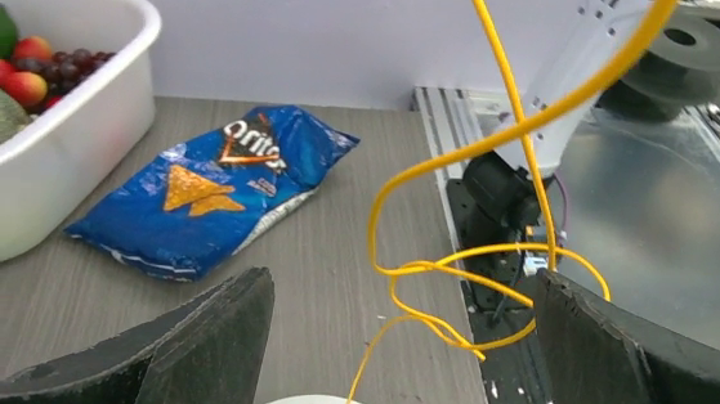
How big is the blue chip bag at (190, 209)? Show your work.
Physical span ≈ 26.6 cm
Edges: (121, 262), (313, 116)
Span in the image = sqrt((313 - 121)^2 + (262 - 116)^2) = 241 px
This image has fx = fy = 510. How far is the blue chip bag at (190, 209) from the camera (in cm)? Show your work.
Depth = focal length * physical span / span in the image = 510 * 26.6 / 241 = 56.3 cm
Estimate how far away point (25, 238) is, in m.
0.49
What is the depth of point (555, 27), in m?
0.77
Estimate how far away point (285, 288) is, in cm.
53.9
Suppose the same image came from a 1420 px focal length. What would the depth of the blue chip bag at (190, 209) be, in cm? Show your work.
Depth = focal length * physical span / span in the image = 1420 * 26.6 / 241 = 156.7 cm
